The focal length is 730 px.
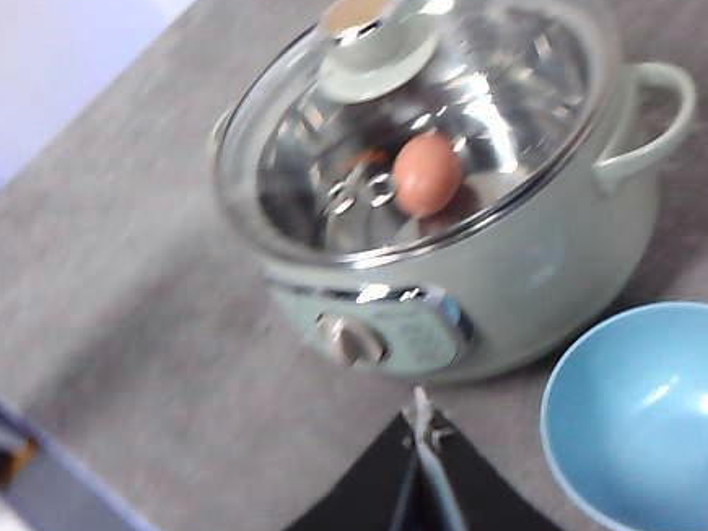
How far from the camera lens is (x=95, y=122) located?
0.87 m

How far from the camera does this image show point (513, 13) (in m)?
0.44

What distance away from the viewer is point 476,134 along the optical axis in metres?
0.50

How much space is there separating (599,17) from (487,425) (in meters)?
0.23

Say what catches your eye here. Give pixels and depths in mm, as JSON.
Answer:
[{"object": "plate", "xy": [681, 419], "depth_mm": 360}, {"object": "brown egg", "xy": [425, 171], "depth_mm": 445}]

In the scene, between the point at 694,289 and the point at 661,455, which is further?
the point at 694,289

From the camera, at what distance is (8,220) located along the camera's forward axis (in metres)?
0.82

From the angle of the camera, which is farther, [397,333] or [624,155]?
[397,333]

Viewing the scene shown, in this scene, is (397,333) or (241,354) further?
(241,354)

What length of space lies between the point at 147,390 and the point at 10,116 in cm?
106.4

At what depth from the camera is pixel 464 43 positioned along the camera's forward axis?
46.8 cm

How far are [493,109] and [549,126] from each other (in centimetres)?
4.3

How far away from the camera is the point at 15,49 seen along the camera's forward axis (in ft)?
4.60

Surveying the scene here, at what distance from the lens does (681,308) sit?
34.8 cm

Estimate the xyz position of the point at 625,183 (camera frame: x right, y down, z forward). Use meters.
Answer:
(0.135, -0.041, 0.357)

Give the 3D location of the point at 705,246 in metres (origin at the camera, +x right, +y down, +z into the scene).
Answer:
(0.210, -0.011, 0.424)

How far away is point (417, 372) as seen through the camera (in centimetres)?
39.3

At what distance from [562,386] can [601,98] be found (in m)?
0.14
